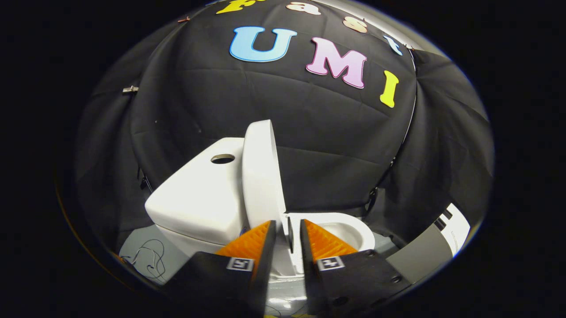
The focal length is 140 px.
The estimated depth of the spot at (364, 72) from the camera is 570 mm.
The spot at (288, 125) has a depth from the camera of 678 mm.
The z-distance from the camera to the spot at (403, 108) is 728 mm.
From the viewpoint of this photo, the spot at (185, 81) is 451 mm away.
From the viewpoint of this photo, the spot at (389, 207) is 976 mm away.
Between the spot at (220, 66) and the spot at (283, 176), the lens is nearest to the spot at (220, 66).
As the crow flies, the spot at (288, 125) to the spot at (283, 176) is 329 mm.
